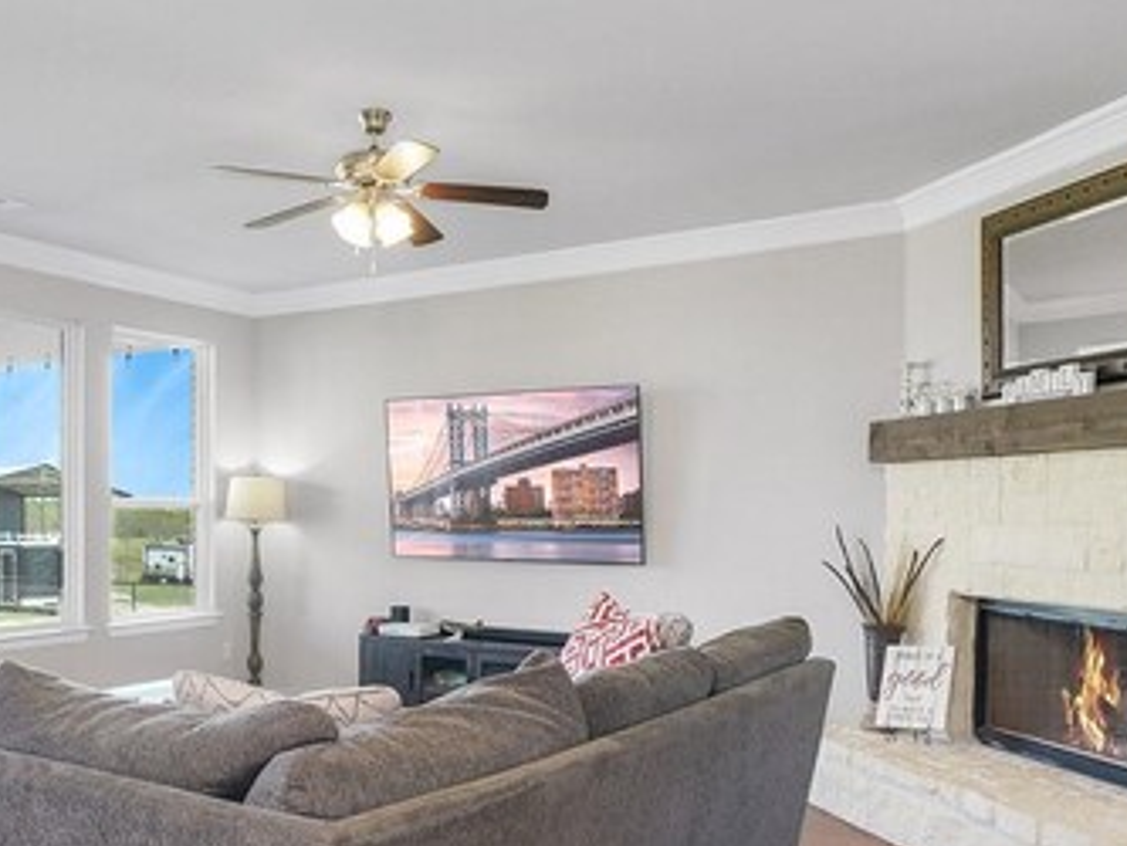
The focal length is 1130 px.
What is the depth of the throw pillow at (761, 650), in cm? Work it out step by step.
Opposite edges: (710, 668), (810, 630)
True span ~ 30.9 cm
Apparent span = sqrt((810 - 710)**2 + (668 - 630)**2) = 107 px
Distance from the camera = focal length * true span / apparent span = 1130 * 30.9 / 107 = 326.3 cm
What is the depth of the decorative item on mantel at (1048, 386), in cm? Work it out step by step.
Opposite edges: (1000, 390), (1096, 376)
True span ~ 34.7 cm
Apparent span = sqrt((1096 - 1000)**2 + (390 - 376)**2) = 97 px
Distance from the camera = focal length * true span / apparent span = 1130 * 34.7 / 97 = 404.2 cm
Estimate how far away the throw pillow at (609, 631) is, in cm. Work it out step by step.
Opposite edges: (628, 607), (577, 680)
True span ~ 31.4 cm
Apparent span = sqrt((628 - 577)**2 + (680 - 607)**2) = 89 px
Distance from the camera = focal length * true span / apparent span = 1130 * 31.4 / 89 = 398.7 cm
